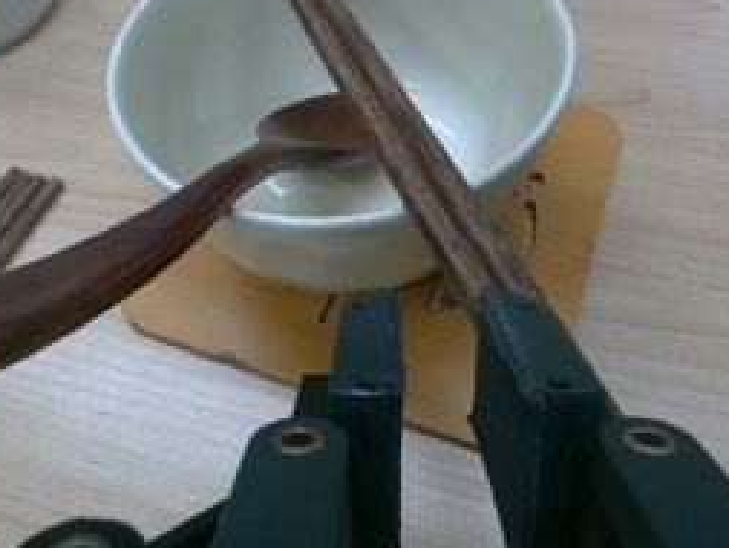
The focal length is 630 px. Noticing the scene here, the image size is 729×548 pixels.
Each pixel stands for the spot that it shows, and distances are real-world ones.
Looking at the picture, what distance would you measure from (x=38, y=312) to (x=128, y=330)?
12.6 cm

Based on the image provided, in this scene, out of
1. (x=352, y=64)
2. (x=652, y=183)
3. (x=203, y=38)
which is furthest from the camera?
(x=652, y=183)

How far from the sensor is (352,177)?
22.6 cm

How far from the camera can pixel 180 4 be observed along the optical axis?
7.38 inches

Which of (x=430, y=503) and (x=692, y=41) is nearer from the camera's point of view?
(x=430, y=503)

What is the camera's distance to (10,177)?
0.239m

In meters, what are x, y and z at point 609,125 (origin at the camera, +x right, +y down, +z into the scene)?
(0.091, -0.055, 0.230)

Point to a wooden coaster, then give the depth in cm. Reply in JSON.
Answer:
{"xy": [583, 171], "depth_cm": 22.0}

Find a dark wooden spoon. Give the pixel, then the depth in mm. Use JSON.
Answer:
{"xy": [61, 286], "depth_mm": 90}

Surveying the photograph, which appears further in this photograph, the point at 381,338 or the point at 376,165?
the point at 376,165

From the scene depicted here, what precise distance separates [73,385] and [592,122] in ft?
0.657

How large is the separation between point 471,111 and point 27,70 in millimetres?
197

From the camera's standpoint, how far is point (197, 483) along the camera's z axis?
175mm

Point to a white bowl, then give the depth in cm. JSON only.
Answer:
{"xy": [292, 53], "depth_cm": 21.7}

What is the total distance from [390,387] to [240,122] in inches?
6.19

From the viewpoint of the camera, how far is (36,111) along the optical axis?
0.263m

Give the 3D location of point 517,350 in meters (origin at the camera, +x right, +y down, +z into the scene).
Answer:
(0.020, 0.010, 0.081)

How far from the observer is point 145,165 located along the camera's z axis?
0.145 m

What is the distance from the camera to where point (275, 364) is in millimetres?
189

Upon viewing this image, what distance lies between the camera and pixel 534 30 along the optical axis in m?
0.176
